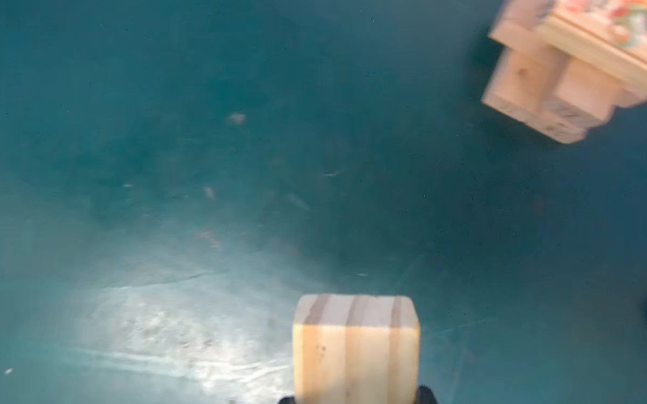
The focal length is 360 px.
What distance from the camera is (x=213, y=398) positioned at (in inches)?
7.49

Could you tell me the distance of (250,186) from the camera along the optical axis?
0.193m

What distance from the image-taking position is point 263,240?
192 mm

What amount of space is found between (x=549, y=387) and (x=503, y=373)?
0.025 meters

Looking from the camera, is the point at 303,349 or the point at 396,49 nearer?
the point at 303,349

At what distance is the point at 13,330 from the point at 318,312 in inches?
7.82

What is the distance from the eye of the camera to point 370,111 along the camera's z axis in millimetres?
193

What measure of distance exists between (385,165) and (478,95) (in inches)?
2.40

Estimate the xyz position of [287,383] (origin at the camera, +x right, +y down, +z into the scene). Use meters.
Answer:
(-0.019, 0.089, 0.189)

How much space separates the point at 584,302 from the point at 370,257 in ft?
0.380

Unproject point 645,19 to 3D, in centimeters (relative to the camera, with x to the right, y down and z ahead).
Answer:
(12.4, -6.6, 13.6)

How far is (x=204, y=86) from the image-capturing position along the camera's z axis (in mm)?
195

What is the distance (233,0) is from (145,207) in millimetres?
114

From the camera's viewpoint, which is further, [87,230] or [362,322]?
[87,230]

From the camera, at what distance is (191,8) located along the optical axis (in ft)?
0.646

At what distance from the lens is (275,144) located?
0.635 feet

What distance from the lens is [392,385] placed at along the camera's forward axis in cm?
8.0

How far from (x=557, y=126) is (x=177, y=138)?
0.642ft

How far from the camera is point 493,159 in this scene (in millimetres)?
191

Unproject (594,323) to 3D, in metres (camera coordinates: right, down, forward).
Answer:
(0.144, 0.061, 0.186)

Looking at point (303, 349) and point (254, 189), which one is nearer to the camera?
point (303, 349)
